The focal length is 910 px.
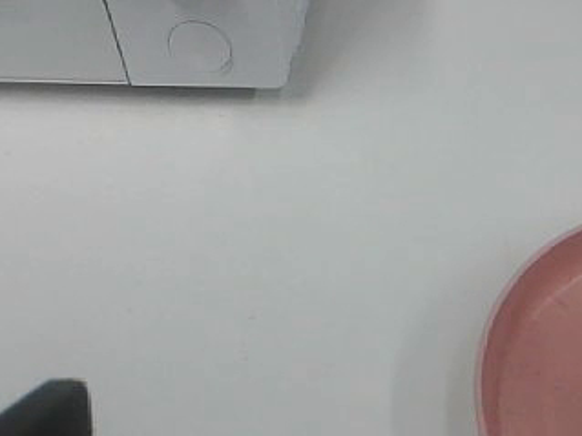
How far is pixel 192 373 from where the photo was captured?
16.37 inches

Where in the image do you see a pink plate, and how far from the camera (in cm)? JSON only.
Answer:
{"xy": [581, 391], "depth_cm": 37.8}

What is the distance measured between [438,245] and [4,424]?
1.197ft

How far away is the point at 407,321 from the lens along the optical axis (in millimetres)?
422

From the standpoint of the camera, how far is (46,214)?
1.619ft

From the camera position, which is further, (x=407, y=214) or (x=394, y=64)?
(x=394, y=64)

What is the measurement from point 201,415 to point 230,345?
37 millimetres

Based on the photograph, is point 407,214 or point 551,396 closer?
point 551,396

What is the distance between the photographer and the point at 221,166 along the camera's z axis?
0.51m

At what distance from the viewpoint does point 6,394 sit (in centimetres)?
41.9

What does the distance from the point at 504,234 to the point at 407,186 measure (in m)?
0.06

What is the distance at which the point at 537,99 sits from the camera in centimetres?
51.8

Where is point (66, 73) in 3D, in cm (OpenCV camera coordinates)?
(-12.7, -8.2, 53.8)

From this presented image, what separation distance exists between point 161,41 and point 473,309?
0.23 m

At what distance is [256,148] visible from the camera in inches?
20.22

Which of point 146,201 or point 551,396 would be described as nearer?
point 551,396

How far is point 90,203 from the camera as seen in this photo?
496 mm

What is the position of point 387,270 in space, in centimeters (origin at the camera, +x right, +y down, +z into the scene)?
(4.7, 2.6, 44.4)
